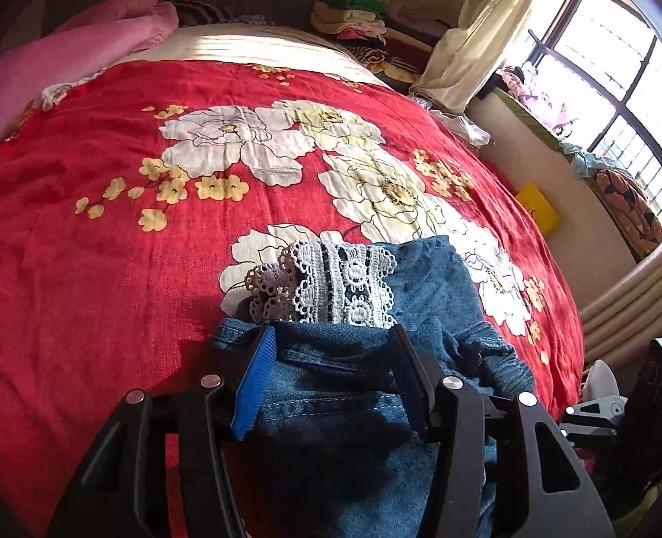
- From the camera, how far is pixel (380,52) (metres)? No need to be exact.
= 1.13
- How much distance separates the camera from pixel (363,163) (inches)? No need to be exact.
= 11
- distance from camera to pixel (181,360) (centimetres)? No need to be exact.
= 12
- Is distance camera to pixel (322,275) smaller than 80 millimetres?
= No.
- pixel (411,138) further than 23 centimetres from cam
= Yes.
